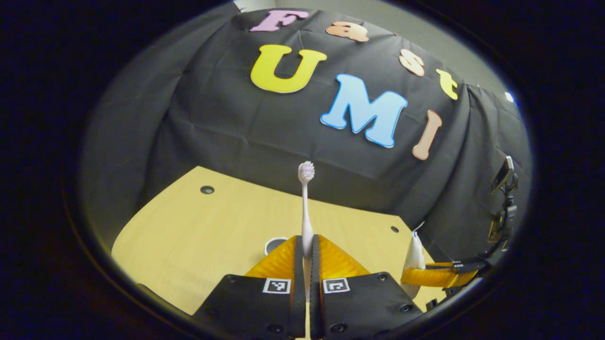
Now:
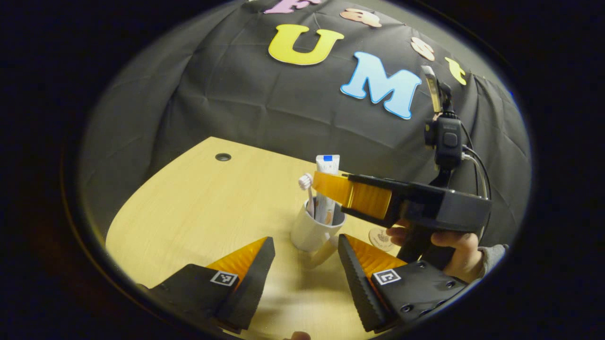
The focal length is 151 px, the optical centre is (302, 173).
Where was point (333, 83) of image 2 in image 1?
[314, 112]
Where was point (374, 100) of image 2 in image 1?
[355, 129]
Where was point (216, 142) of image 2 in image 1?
[202, 173]
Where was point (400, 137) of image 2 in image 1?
[382, 167]
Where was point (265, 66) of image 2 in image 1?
[247, 94]
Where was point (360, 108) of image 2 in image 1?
[341, 139]
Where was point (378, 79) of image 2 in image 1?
[360, 105]
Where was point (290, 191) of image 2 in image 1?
[261, 228]
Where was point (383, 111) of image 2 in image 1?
[364, 141]
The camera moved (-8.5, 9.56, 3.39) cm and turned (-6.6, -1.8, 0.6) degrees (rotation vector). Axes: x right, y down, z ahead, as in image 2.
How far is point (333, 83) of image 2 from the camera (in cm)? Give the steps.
Match in image 1: (314, 112)
Lens distortion: too large to triangulate
Depth ≈ 61.1 cm
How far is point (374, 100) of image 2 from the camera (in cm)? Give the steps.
Match in image 1: (355, 129)
Lens distortion: too large to triangulate
Depth ≈ 63.2 cm
